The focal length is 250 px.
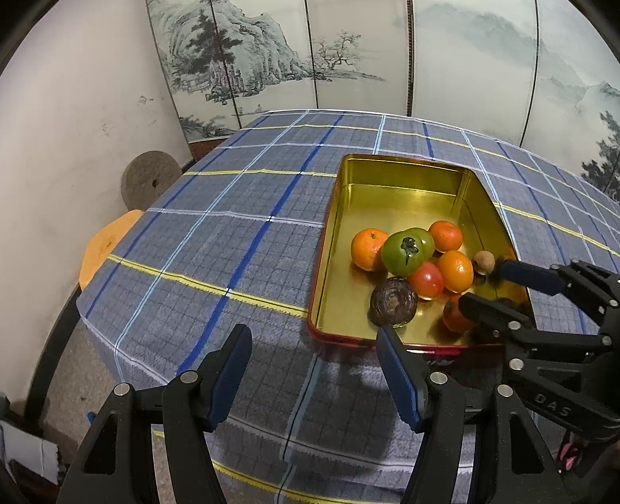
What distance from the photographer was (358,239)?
0.217 m

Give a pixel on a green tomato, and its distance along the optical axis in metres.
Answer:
(407,252), 0.173 metres

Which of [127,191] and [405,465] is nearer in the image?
[405,465]

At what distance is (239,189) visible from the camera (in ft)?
1.160

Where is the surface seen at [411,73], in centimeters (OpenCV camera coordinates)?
(36.7, -66.2, 66.4)

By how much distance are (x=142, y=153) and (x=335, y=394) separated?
1.686 m

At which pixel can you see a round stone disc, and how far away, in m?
[147,181], 1.235 m

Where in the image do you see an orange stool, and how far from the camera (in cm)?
[109, 242], 59.7 cm

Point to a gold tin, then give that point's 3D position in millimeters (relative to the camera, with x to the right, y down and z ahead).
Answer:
(407, 161), at (124, -117, 279)

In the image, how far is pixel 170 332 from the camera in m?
0.203

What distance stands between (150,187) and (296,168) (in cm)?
135.5

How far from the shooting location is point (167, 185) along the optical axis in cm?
137.3

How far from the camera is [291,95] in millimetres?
1073

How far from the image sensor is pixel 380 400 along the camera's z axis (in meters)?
0.149

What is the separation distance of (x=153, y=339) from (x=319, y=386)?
0.557 ft

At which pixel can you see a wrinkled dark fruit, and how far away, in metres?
(393, 302), 0.178 metres

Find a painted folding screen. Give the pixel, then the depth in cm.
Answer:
(296, 55), 89.7 cm

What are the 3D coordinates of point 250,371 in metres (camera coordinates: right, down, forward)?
(-0.048, 0.095, 0.174)

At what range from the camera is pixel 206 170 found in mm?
419

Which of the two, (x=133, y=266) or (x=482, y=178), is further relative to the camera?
(x=482, y=178)

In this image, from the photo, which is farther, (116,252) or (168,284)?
(116,252)

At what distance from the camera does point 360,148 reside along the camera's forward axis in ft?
1.339

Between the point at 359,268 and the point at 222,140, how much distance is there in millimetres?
1543
